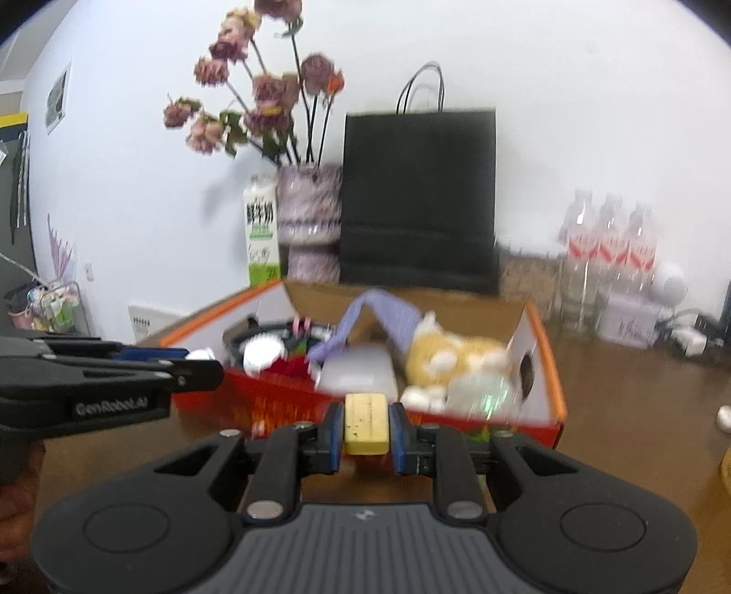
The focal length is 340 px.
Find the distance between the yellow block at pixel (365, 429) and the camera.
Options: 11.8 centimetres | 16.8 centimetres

11.8 centimetres

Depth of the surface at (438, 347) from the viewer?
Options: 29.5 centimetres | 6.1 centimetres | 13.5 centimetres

29.5 centimetres

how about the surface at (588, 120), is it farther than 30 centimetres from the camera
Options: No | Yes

Yes

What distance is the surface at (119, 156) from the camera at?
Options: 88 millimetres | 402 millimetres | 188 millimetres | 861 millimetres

861 millimetres

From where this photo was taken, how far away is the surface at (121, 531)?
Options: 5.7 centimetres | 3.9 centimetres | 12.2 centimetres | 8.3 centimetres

3.9 centimetres

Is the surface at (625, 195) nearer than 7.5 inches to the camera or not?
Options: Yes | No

No

